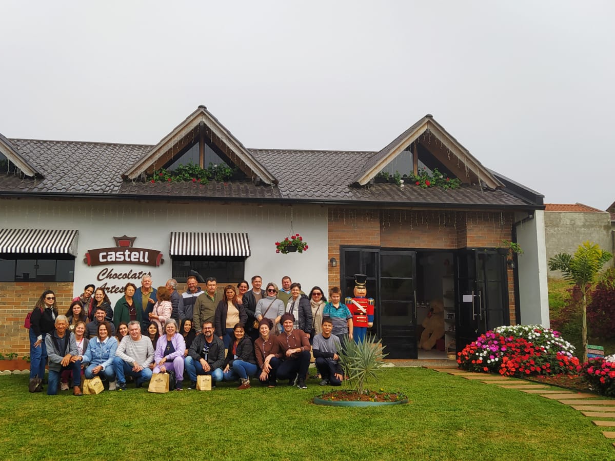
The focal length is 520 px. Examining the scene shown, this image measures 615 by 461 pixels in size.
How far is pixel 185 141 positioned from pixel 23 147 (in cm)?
459

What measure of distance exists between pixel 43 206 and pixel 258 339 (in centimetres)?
551

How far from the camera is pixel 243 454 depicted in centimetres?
461

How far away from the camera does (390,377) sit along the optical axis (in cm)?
871

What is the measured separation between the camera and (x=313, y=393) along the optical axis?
7224 millimetres

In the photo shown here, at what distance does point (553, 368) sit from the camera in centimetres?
933

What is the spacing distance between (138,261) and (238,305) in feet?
9.42

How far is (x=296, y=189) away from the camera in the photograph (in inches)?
436

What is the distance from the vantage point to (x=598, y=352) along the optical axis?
847 centimetres

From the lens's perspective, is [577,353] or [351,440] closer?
[351,440]

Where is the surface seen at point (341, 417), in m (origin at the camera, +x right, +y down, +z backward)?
(0.37, 2.07, -5.76)

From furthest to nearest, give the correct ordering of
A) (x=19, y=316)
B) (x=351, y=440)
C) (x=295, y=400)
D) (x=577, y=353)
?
(x=577, y=353) > (x=19, y=316) > (x=295, y=400) > (x=351, y=440)

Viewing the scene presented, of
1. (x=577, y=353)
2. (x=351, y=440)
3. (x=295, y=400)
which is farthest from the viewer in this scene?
(x=577, y=353)

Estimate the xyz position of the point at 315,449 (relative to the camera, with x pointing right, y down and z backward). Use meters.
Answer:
(0.07, 2.02, -4.76)

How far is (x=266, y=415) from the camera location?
586 cm

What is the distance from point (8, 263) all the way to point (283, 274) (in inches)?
216

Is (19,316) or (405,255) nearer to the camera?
(19,316)

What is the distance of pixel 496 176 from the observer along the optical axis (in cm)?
1275

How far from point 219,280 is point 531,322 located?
671 centimetres

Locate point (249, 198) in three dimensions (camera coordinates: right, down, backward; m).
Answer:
(-1.17, -0.63, -10.22)

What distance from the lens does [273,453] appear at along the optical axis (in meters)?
4.65

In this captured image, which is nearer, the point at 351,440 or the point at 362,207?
the point at 351,440

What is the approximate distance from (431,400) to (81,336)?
5.07m
